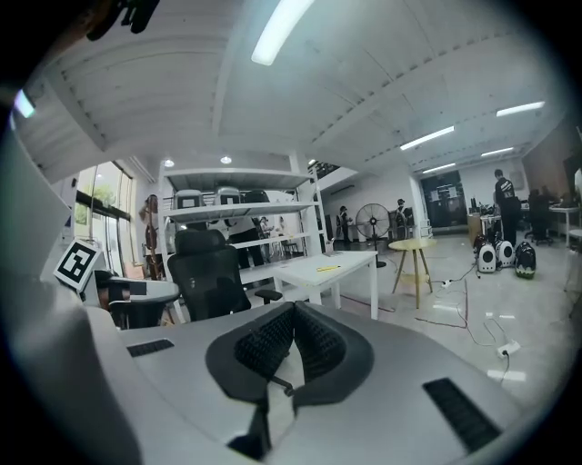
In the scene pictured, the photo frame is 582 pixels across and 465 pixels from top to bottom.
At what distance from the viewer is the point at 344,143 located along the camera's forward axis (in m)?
2.812

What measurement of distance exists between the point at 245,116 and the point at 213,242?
2.042m

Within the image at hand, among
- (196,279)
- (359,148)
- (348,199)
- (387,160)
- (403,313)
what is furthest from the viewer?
(348,199)

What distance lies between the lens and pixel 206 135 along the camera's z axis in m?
1.815

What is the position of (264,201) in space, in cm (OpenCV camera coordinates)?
(-42.3, -46.7, 181.0)

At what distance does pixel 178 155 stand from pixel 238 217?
199.1cm

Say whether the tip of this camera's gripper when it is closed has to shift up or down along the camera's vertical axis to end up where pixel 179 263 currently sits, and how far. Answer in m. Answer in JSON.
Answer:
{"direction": "down", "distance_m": 0.142}

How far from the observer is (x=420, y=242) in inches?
57.76

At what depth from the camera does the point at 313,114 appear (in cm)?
187.6

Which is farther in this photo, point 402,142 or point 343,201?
point 343,201

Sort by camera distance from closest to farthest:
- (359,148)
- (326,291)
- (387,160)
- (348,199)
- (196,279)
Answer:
(196,279) → (326,291) → (359,148) → (387,160) → (348,199)

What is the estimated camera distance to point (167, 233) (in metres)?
1.544

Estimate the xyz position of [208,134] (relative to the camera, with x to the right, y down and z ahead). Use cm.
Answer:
(-148.2, -172.7, 181.4)

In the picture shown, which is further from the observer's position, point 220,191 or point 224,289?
point 220,191

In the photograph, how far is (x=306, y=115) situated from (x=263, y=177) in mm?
1374

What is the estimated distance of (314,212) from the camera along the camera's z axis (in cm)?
252.6

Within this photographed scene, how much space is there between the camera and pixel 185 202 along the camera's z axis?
4.085ft

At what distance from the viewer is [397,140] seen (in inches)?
100.48

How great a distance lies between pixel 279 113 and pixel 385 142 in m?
2.685

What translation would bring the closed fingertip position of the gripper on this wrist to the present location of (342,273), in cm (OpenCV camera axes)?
(32.6, 20.8, 78.6)

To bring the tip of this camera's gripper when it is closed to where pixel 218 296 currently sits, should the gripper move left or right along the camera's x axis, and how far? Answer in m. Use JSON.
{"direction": "left", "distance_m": 0.554}

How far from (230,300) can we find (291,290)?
4.029 feet

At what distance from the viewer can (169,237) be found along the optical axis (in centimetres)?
155.6

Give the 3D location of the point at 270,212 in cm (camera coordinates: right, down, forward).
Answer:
(-40.8, -37.1, 221.9)

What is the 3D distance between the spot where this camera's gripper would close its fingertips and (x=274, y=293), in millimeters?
896

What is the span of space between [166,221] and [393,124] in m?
4.367

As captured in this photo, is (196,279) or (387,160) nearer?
(196,279)
